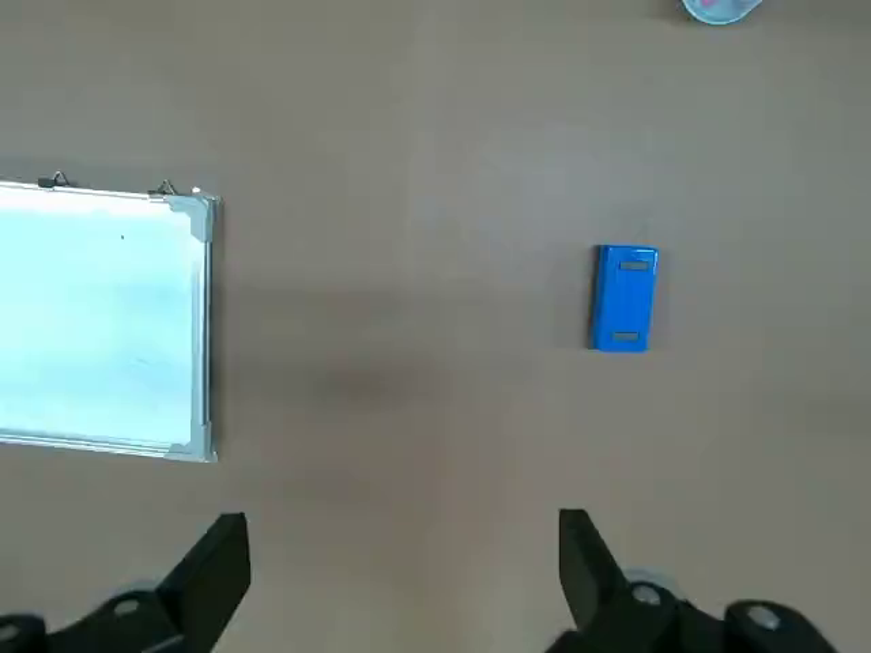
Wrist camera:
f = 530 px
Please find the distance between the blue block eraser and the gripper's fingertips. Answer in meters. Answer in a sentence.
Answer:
The distance from the fingertips to the blue block eraser is 0.434m.
